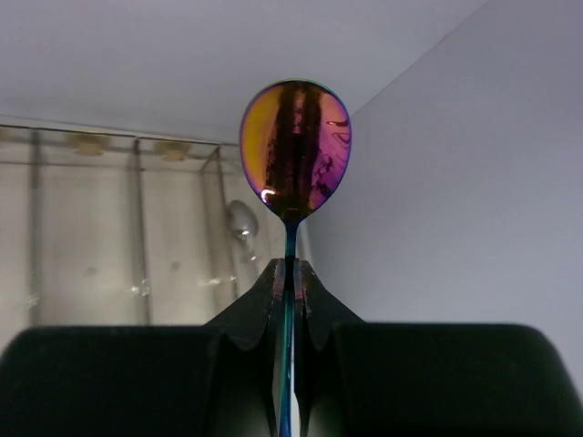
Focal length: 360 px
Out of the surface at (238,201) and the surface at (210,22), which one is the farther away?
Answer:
The surface at (238,201)
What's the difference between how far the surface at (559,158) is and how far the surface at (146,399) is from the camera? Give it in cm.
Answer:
22.5 cm
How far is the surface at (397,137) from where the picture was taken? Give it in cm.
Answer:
38.5 cm
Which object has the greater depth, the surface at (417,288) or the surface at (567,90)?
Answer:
The surface at (417,288)
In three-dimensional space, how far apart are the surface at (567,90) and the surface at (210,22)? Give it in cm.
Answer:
26.7 cm
